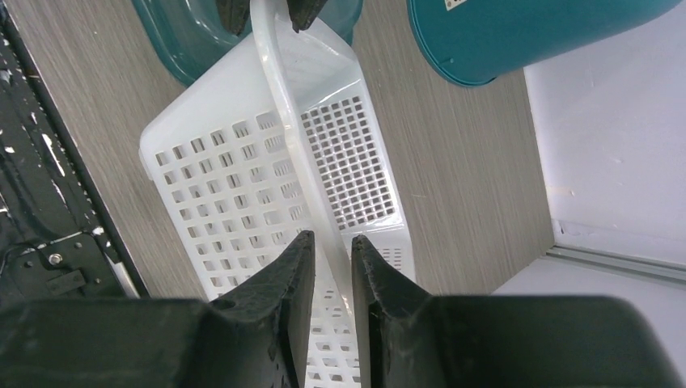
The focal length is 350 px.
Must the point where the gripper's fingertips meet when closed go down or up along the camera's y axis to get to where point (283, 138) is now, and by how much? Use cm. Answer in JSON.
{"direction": "up", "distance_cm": 4.2}

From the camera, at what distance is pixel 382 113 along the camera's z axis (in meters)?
0.50

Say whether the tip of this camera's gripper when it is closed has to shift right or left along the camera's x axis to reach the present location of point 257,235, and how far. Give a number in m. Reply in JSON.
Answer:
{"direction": "left", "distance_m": 0.036}

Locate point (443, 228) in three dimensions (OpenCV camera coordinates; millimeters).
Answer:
(173, 50, 577)

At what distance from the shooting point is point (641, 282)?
23.63 inches

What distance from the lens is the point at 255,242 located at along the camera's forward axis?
0.17 metres

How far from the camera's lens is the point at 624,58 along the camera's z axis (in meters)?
0.54

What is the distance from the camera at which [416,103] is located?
53.2 centimetres

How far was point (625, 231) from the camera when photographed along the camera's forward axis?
633 millimetres

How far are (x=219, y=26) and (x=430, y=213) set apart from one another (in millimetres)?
398

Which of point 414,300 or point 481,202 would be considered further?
point 481,202

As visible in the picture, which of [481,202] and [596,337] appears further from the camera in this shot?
[481,202]

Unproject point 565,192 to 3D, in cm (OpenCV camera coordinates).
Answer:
(45.7, -1.1, 70.1)

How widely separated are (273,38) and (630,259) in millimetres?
781

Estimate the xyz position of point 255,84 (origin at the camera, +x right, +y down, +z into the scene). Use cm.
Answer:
(-3.2, -4.4, 13.6)

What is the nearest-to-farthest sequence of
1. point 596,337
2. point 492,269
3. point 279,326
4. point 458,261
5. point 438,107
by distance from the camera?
point 596,337, point 279,326, point 438,107, point 458,261, point 492,269

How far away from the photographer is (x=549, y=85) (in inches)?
25.45

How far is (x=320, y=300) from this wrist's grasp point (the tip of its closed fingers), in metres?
0.03

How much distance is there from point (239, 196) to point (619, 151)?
27.03 inches

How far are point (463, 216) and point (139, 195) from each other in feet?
1.58

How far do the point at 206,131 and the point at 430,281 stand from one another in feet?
1.61

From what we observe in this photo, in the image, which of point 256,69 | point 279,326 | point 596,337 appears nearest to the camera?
point 596,337

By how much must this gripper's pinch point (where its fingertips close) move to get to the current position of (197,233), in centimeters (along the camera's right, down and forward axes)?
(-7.2, 0.1, 3.6)

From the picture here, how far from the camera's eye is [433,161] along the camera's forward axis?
1.822ft

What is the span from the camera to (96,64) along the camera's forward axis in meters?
0.34

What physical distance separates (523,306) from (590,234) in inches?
32.08
